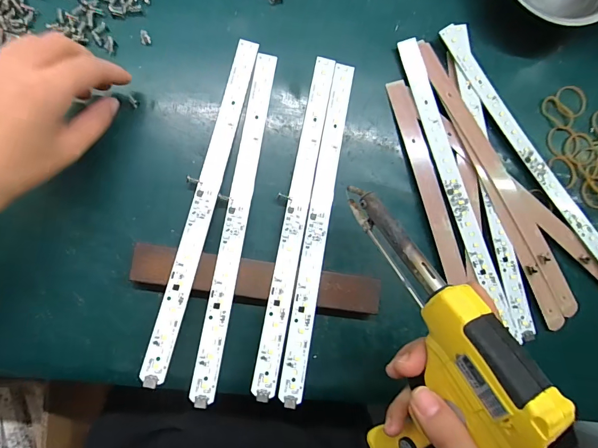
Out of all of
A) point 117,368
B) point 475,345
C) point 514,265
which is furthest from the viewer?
point 514,265

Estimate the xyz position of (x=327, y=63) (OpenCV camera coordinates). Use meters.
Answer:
(0.026, -0.144, 0.332)

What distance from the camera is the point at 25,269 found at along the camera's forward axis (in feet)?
0.930

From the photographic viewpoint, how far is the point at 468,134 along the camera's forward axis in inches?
13.19

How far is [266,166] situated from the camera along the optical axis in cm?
31.6

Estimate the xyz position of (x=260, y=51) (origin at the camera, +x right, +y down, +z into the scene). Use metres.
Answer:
(-0.034, -0.152, 0.327)

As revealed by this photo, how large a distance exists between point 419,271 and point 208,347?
0.160 meters

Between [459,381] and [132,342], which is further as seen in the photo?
[132,342]

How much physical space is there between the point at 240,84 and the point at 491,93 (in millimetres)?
232

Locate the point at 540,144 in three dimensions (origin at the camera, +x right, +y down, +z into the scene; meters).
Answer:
(0.232, -0.077, 0.357)

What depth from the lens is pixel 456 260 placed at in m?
0.324

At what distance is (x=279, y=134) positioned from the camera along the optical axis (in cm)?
32.3

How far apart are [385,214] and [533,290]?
0.608 feet

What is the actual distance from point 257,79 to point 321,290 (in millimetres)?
190

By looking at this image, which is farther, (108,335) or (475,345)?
(108,335)

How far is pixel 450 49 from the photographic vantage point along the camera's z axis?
34.2cm

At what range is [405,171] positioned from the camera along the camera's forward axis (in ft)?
1.099

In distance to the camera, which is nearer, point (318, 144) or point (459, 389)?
point (459, 389)

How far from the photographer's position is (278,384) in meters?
0.273

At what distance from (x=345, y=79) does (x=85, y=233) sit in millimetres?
255

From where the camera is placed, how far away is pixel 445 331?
0.206m

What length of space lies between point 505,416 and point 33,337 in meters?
0.318

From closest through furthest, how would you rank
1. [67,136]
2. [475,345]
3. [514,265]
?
1. [475,345]
2. [67,136]
3. [514,265]
